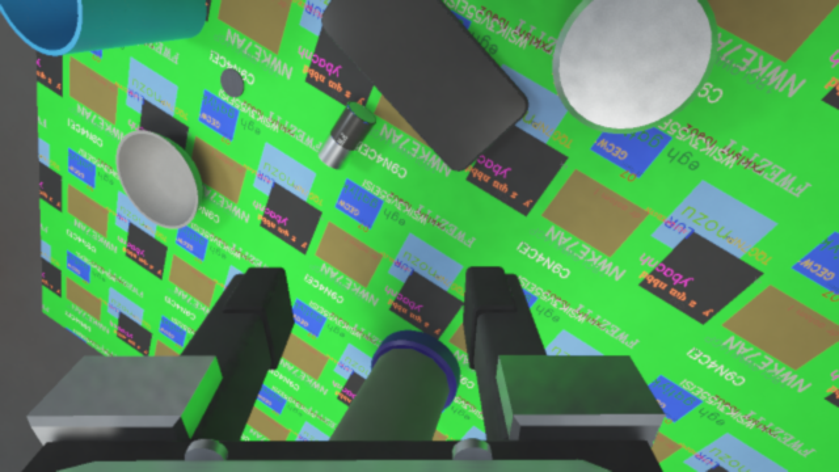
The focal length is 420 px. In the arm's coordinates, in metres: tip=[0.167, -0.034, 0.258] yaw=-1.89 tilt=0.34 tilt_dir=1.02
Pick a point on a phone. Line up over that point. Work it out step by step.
Phone: at (429, 72)
Going straight down, the gripper lands at: (508, 131)
Offset right in the image ≈ -0.060 m
Offset up in the image ≈ 0.040 m
Image right, in the arm's axes = (cos(yaw), sin(yaw)) = (cos(-1.89), sin(-1.89)) = (-0.314, -0.949)
Image up, in the arm's axes = (-sin(yaw), cos(yaw)) = (0.949, -0.314)
Move = offset right · image right + offset up · image up = -0.060 · (-0.314, -0.949) + 0.040 · (0.949, -0.314) = (0.057, 0.044) m
New position = tip + move = (0.167, -0.034) + (0.057, 0.044) = (0.224, 0.010) m
Length of the move = √(0.057² + 0.044²) = 0.072 m
Lined up before moving (within 0.02 m)? 0.072 ≥ 0.02, so no
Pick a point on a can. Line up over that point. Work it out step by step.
Can: at (633, 60)
Going straight down, the gripper lands at: (508, 131)
Offset right in the image ≈ 0.070 m
Offset up in the image ≈ 0.049 m
Image right, in the arm's axes = (cos(yaw), sin(yaw)) = (cos(-1.89), sin(-1.89)) = (-0.314, -0.949)
Image up, in the arm's axes = (-sin(yaw), cos(yaw)) = (0.949, -0.314)
Move = offset right · image right + offset up · image up = 0.070 · (-0.314, -0.949) + 0.049 · (0.949, -0.314) = (0.025, -0.082) m
New position = tip + move = (0.167, -0.034) + (0.025, -0.082) = (0.192, -0.116) m
Length of the move = √(0.025² + (-0.082)²) = 0.086 m
Lined up before moving (within 0.02 m)? 0.086 ≥ 0.02, so no
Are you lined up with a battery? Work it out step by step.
Battery: at (346, 135)
Going straight down, the gripper lands at: (508, 131)
Offset right in the image ≈ -0.120 m
Offset up in the image ≈ -0.005 m
Image right, in the arm's axes = (cos(yaw), sin(yaw)) = (cos(-1.89), sin(-1.89)) = (-0.314, -0.949)
Image up, in the arm's axes = (-sin(yaw), cos(yaw)) = (0.949, -0.314)
Move = offset right · image right + offset up · image up = -0.120 · (-0.314, -0.949) + (-0.005) · (0.949, -0.314) = (0.033, 0.115) m
New position = tip + move = (0.167, -0.034) + (0.033, 0.115) = (0.200, 0.081) m
Length of the move = √(0.033² + 0.115²) = 0.120 m
Lined up (within 0.02 m)? 0.120 ≥ 0.02, so no
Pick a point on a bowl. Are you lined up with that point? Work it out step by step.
Bowl: at (159, 178)
Going straight down, the gripper lands at: (508, 131)
Offset right in the image ≈ -0.354 m
Offset up in the image ≈ -0.067 m
Image right, in the arm's axes = (cos(yaw), sin(yaw)) = (cos(-1.89), sin(-1.89)) = (-0.314, -0.949)
Image up, in the arm's axes = (-sin(yaw), cos(yaw)) = (0.949, -0.314)
Move = offset right · image right + offset up · image up = -0.354 · (-0.314, -0.949) + (-0.067) · (0.949, -0.314) = (0.048, 0.357) m
New position = tip + move = (0.167, -0.034) + (0.048, 0.357) = (0.215, 0.323) m
Length of the move = √(0.048² + 0.357²) = 0.360 m
Lined up (within 0.02 m)? 0.360 ≥ 0.02, so no
